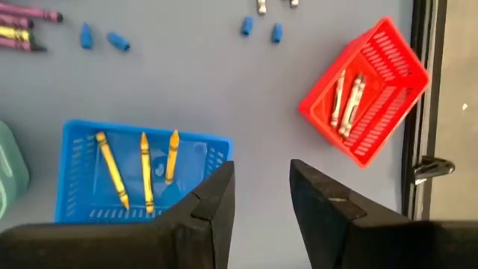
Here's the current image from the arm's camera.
To slip past the blue basket at (88, 204) without contact, should the gripper travel along the right or left part of the frame?

Right.

If one arm comes in from the left edge of the photo and another from the right, which arm is nearer to the blue basket at (88, 204), right or left?

Left.

